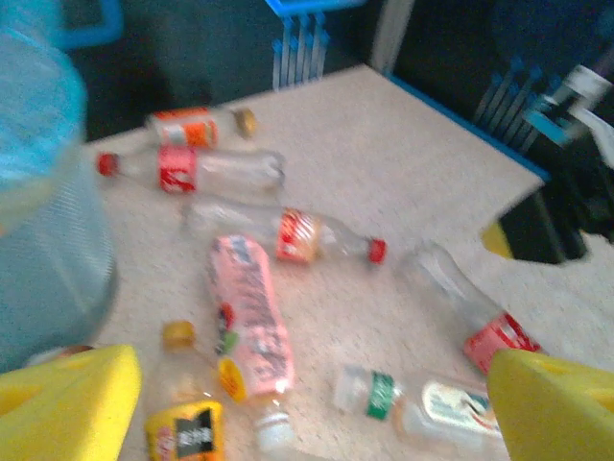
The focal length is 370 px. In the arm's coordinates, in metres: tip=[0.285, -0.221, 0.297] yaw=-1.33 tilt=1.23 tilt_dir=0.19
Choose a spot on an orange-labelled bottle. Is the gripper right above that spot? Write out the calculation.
Orange-labelled bottle: pixel (187, 418)
Spot straight below the gripper: below the image
Error right in the image: about -0.063 m
Error up in the image: about 0.048 m
Image right, in the arm's axes = (cos(yaw), sin(yaw)) = (cos(-1.33), sin(-1.33)) = (0.238, -0.971)
Image up, in the arm's axes = (-sin(yaw), cos(yaw)) = (0.971, 0.238)
Move = error right * image right + error up * image up = -0.063 * (0.238, -0.971) + 0.048 * (0.971, 0.238) = (0.032, 0.073) m
Goal = tip + move = (0.285, -0.221) + (0.032, 0.073) = (0.317, -0.148) m
Distance to move = sqrt(0.032^2 + 0.073^2) = 0.080 m
Lined up (within 0.02 m)? 0.080 >= 0.02, so no
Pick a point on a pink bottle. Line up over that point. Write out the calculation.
Pink bottle: pixel (249, 322)
Spot straight below the gripper: below the image
Error right in the image: about -0.026 m
Error up in the image: about 0.130 m
Image right, in the arm's axes = (cos(yaw), sin(yaw)) = (cos(-1.33), sin(-1.33)) = (0.238, -0.971)
Image up, in the arm's axes = (-sin(yaw), cos(yaw)) = (0.971, 0.238)
Move = error right * image right + error up * image up = -0.026 * (0.238, -0.971) + 0.130 * (0.971, 0.238) = (0.120, 0.056) m
Goal = tip + move = (0.285, -0.221) + (0.120, 0.056) = (0.405, -0.165) m
Distance to move = sqrt(0.120^2 + 0.056^2) = 0.132 m
Lined up to begin with (within 0.02 m)? 0.132 >= 0.02, so no
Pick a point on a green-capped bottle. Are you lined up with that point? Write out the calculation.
Green-capped bottle: pixel (422, 403)
Spot straight below the gripper: below the image
Error right in the image: about 0.127 m
Error up in the image: about 0.071 m
Image right, in the arm's axes = (cos(yaw), sin(yaw)) = (cos(-1.33), sin(-1.33)) = (0.238, -0.971)
Image up, in the arm's axes = (-sin(yaw), cos(yaw)) = (0.971, 0.238)
Move = error right * image right + error up * image up = 0.127 * (0.238, -0.971) + 0.071 * (0.971, 0.238) = (0.099, -0.106) m
Goal = tip + move = (0.285, -0.221) + (0.099, -0.106) = (0.384, -0.327) m
Distance to move = sqrt(0.099^2 + (-0.106)^2) = 0.145 m
Lined up (within 0.02 m)? 0.145 >= 0.02, so no
